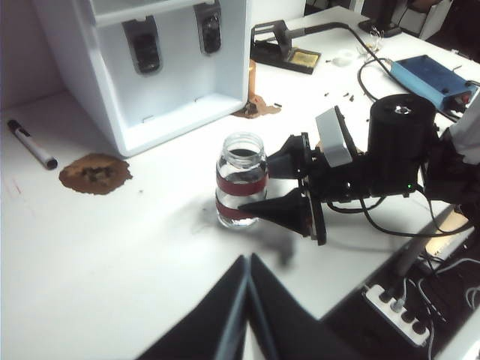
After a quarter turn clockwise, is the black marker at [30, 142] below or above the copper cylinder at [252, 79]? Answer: above
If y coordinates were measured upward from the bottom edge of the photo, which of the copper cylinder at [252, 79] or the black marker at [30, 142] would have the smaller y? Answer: the black marker
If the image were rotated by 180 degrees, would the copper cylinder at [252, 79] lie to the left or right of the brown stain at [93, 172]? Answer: left
